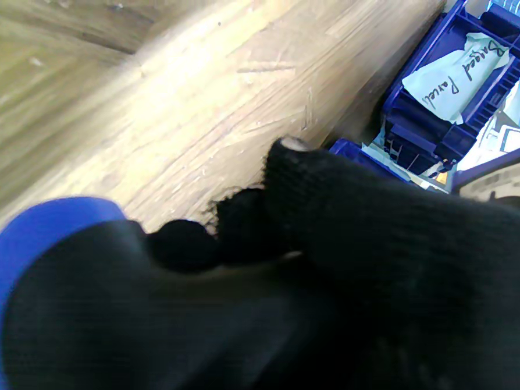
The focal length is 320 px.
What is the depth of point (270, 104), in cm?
20.3
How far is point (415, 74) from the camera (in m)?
0.440
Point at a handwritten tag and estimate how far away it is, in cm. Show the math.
Location: (458, 76)
Opposite edges: (426, 109), (485, 34)
Apparent size = sqrt((485 - 426)**2 + (109 - 34)**2) = 95 px
Physical size ~ 12.9 cm
Depth = focal length * physical size / apparent size = 320 * 12.9 / 95 = 43.5 cm
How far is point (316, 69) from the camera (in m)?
0.226
